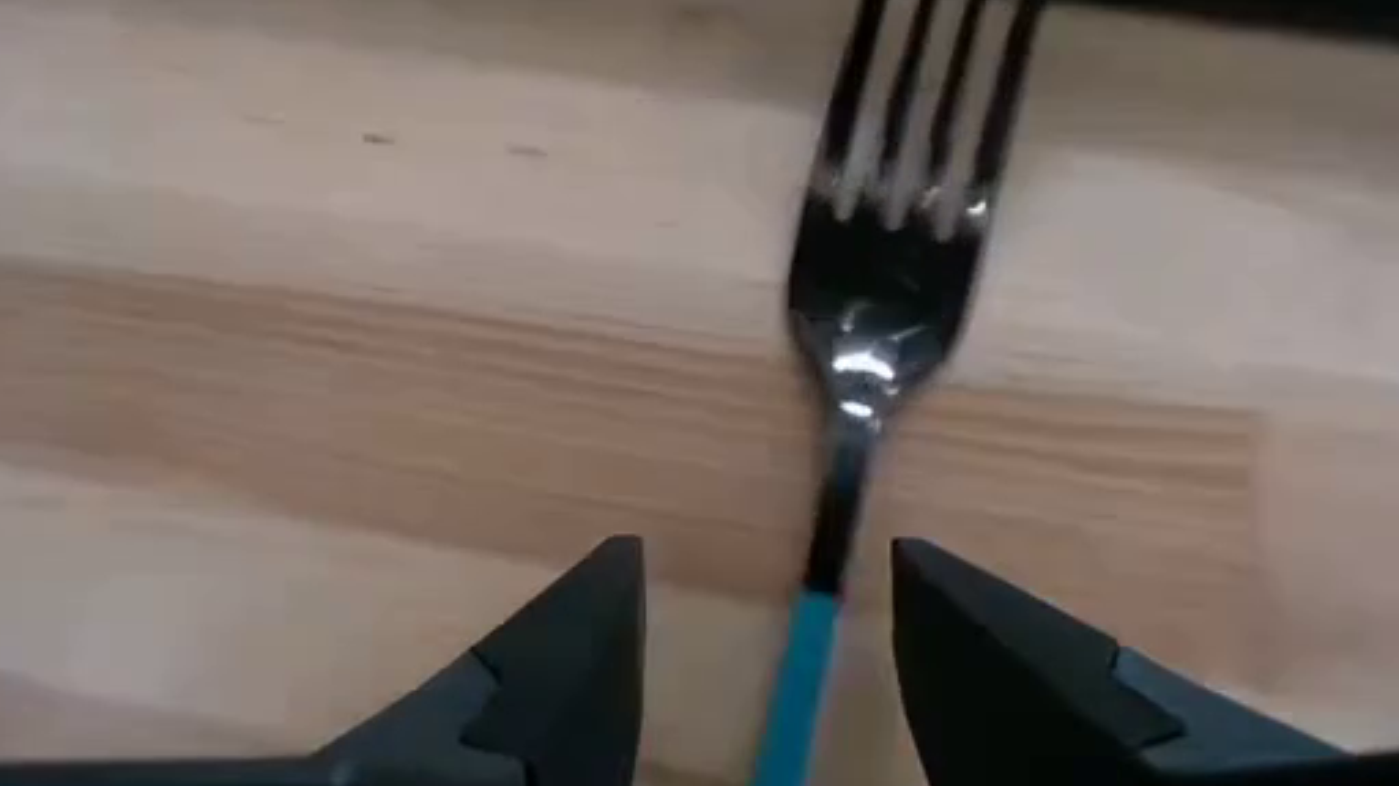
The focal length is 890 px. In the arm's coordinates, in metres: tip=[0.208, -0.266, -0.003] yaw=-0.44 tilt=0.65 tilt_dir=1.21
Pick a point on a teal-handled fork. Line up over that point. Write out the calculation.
Teal-handled fork: pixel (858, 393)
Going straight down, the gripper lands at: (779, 572)
Error right in the image: about 0.011 m
Error up in the image: about 0.024 m
Image right, in the arm's axes = (cos(yaw), sin(yaw)) = (cos(-0.44), sin(-0.44)) = (0.905, -0.426)
Image up, in the arm's axes = (-sin(yaw), cos(yaw)) = (0.426, 0.905)
Move = error right * image right + error up * image up = 0.011 * (0.905, -0.426) + 0.024 * (0.426, 0.905) = (0.020, 0.017) m
New position = tip + move = (0.208, -0.266) + (0.020, 0.017) = (0.228, -0.249) m
Distance to move = sqrt(0.020^2 + 0.017^2) = 0.026 m
Lined up to begin with (within 0.02 m)? 0.026 >= 0.02, so no
